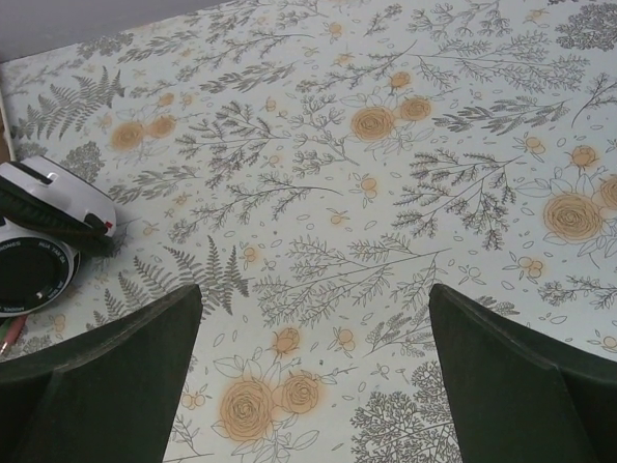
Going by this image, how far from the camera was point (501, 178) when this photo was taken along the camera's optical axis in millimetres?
325

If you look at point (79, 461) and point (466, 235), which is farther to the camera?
point (466, 235)

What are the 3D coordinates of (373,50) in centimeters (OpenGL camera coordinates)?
(6.7, 18.5, -41.7)

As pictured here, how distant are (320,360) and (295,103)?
251mm

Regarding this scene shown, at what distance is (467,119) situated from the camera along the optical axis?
356 mm

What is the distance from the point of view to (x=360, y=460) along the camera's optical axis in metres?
0.262

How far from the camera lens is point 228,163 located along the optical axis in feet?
1.297

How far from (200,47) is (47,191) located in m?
0.263

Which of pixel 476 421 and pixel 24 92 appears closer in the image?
pixel 476 421

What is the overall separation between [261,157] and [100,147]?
7.56 inches

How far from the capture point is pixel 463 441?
0.368 feet

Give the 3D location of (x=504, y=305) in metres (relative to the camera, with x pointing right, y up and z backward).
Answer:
(0.139, -0.052, -0.283)

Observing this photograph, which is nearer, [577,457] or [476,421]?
[577,457]

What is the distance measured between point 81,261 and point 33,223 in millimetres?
89

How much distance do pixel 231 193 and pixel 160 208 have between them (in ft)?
0.237

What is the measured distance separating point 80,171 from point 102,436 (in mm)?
421

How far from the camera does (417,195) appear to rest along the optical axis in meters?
0.335

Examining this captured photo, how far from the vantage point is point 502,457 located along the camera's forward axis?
3.46 inches

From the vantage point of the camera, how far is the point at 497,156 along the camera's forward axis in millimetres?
335

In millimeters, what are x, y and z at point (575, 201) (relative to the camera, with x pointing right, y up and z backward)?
(203, 23, -304)

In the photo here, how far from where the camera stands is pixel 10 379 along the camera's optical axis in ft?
0.208

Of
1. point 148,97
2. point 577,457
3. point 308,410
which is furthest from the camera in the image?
point 148,97

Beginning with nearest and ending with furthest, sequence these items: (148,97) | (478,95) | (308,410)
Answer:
(308,410)
(478,95)
(148,97)
